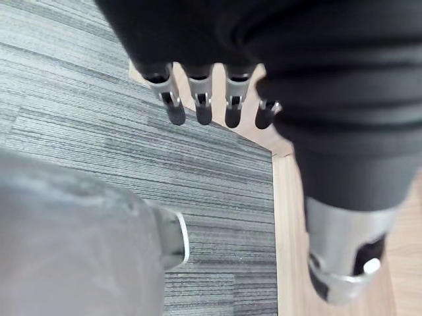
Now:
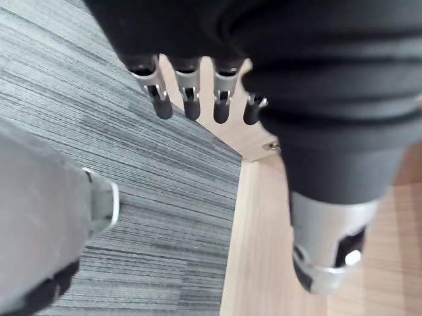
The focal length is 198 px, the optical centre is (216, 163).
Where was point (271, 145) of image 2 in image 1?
hidden
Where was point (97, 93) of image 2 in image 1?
[115, 114]
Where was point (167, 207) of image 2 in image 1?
[203, 219]
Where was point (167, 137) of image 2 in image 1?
[190, 145]
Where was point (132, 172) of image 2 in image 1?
[163, 188]
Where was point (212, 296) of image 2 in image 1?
[267, 308]
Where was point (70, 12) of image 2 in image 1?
[74, 36]
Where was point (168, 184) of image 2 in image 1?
[200, 195]
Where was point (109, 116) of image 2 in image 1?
[131, 134]
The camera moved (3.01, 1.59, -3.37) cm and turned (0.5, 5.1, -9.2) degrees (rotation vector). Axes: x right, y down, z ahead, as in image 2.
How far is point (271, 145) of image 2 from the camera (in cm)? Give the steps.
Match in image 1: hidden, so can't triangulate
Estimated depth ≈ 48.4 cm
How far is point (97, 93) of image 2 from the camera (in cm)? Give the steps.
Match in image 1: (115, 114)
Lens distortion: small
Corrected for the turn = (115, 114) rotated by (-0.5, -5.1, 9.2) degrees = (102, 96)
Disparity in x = 102 - 97 = 5 px, too small to triangulate
Estimated depth ≈ 45.2 cm
